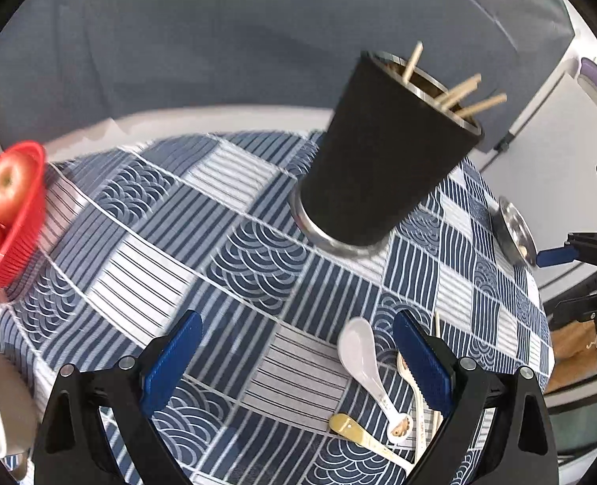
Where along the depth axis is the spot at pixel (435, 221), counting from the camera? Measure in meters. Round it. Looks like 0.30 meters.
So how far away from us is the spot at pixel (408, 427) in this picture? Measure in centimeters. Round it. Maybe 16 centimeters.
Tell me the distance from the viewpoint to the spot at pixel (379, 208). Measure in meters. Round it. Estimated at 0.18 meters.
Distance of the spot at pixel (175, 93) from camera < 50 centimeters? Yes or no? Yes
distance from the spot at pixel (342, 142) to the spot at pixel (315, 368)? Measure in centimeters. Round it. Roughly 17 centimeters.
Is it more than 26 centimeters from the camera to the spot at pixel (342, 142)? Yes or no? No
